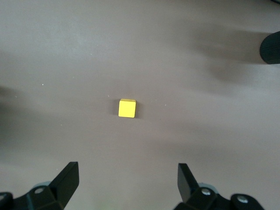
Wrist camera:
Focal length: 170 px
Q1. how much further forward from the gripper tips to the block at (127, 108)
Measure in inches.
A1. 14.3 in

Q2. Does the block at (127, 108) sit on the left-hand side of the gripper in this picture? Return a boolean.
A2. true

